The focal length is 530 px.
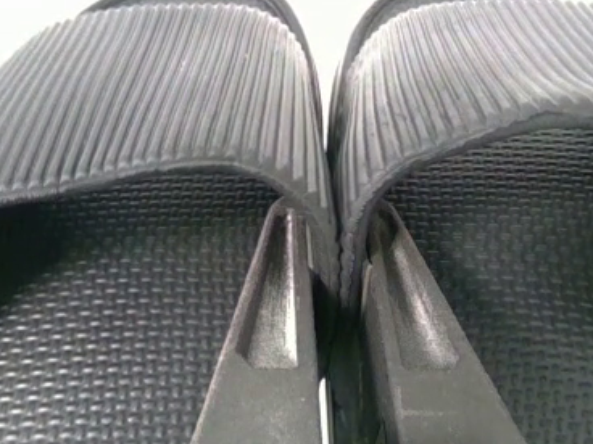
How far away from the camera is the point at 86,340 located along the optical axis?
0.480 feet

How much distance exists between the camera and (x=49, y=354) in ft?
0.475

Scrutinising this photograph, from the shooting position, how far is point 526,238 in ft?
0.510

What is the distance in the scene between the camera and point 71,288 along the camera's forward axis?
6.05 inches

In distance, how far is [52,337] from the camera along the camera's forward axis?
14.7 centimetres

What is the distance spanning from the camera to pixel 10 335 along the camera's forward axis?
0.147 meters

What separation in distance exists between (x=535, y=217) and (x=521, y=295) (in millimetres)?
25

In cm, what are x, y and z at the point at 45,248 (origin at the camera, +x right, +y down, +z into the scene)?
(-7.7, 0.8, 15.9)

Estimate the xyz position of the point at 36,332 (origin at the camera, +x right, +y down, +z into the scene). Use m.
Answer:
(-0.074, 0.031, 0.148)

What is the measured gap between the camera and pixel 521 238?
155 mm

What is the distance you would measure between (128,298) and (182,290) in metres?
0.016

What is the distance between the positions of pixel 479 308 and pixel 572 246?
36 millimetres

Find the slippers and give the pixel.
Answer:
(137, 139)

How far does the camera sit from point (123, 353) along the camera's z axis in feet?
0.472
